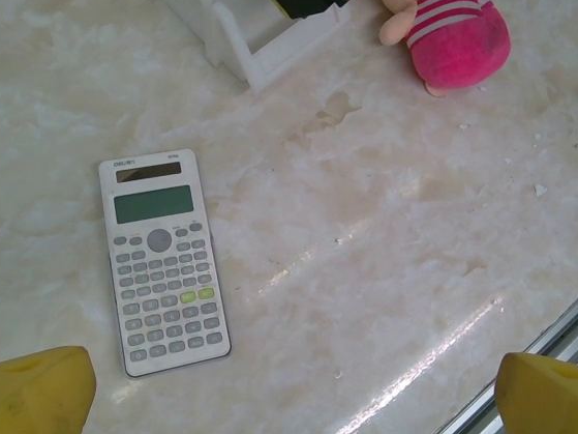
Prompt: quick q: the point at (110, 214) under 70 centimetres from the cam? Reply YES or NO.
Response: YES

Prompt: i need the depth for the point at (177, 235)
Give it in cm. Reply in plain English.
Response: Somewhere near 32.1 centimetres.

Prompt: Depth to the point at (514, 330), please. Give it in cm. Reply in plain English.
Response: Estimated at 35.8 centimetres.

Prompt: Tell me the distance between the camera and the point at (34, 402). Give it in cm. Reply in plain English.
Response: About 7.4 centimetres.

